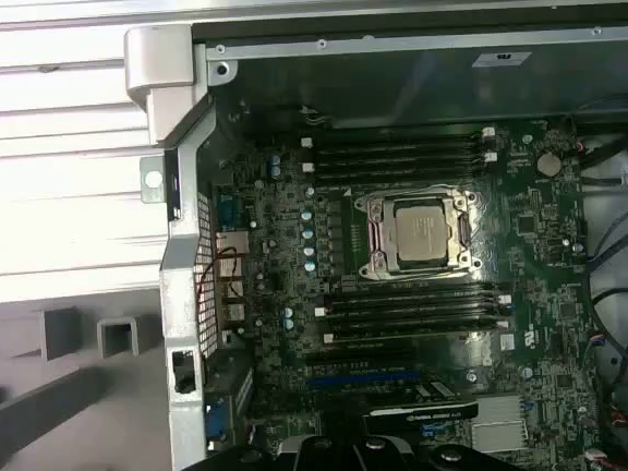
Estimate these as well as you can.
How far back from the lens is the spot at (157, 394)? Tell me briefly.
The spot at (157, 394) has a depth from the camera of 0.358 metres.
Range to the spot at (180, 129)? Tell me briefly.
The range from the camera to the spot at (180, 129) is 0.217 metres.
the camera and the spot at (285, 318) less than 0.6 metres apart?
yep
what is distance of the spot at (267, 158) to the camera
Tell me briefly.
The z-distance from the camera to the spot at (267, 158) is 0.360 metres.
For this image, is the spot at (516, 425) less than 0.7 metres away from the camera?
yep
